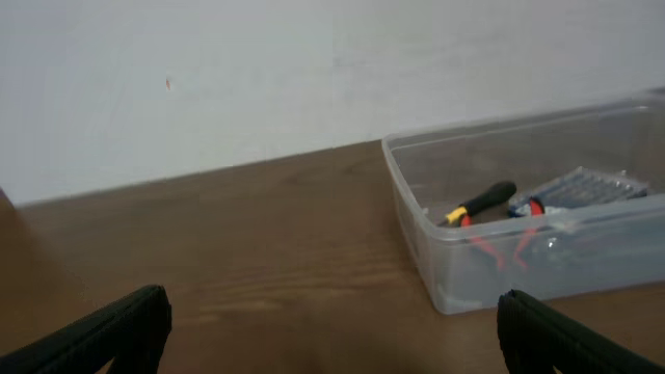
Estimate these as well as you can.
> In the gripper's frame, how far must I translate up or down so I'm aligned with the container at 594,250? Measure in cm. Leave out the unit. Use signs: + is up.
-7.1
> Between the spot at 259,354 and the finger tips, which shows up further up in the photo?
the finger tips
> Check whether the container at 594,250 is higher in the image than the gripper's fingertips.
yes
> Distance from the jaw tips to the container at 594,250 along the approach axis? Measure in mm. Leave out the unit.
121
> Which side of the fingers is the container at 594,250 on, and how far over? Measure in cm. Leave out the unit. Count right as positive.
+18.4
